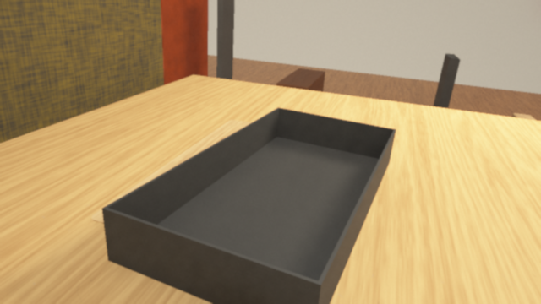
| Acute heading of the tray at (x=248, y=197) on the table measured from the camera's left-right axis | 66 degrees |
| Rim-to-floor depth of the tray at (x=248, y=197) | 4.8 centimeters |
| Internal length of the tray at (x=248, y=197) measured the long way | 34.9 centimeters |
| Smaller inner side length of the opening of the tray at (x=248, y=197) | 17.6 centimeters |
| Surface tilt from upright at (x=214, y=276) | 0 degrees |
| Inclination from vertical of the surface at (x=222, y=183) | 89 degrees |
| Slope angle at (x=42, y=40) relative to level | 90 degrees |
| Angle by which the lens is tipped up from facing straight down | 68 degrees |
